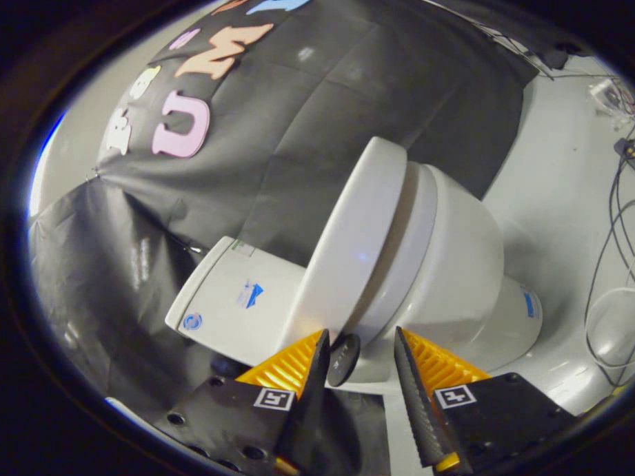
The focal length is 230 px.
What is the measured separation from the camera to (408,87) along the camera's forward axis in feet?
1.605

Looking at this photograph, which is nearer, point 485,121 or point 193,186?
point 485,121

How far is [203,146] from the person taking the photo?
0.711m

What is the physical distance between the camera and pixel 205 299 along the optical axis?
0.465 meters

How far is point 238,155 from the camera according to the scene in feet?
2.317

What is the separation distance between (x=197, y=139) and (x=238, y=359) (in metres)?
0.823

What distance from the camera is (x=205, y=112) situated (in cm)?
62.6

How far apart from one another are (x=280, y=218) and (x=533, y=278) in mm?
777

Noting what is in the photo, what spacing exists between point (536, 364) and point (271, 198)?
888 mm

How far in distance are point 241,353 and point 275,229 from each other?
1.714 ft

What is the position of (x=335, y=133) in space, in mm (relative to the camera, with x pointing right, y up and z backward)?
(38, 360, -611)

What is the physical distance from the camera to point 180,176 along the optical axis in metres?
0.793

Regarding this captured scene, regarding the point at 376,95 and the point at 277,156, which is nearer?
the point at 376,95

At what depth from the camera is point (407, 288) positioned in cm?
13.7

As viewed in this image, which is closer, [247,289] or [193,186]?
[247,289]

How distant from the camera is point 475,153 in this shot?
0.547m

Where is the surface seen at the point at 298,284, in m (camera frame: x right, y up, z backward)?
(-0.051, -0.138, -0.574)
